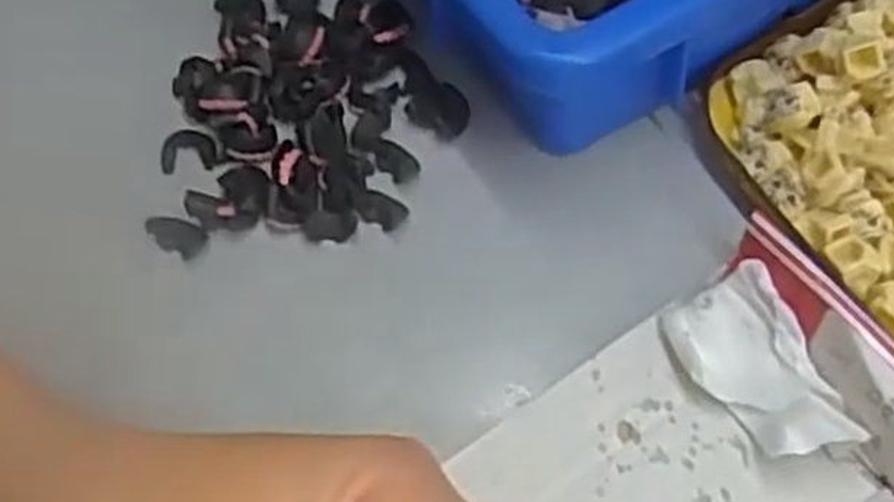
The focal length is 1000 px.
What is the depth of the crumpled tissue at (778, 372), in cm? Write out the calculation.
Edge pixels: (741, 261), (857, 446)
Actual span ≈ 5.6 cm
Span in the image = √((857 − 741)² + (446 − 261)²) = 218 px
Depth = focal length × actual span / span in the image = 1000 × 5.6 / 218 = 25.7 cm
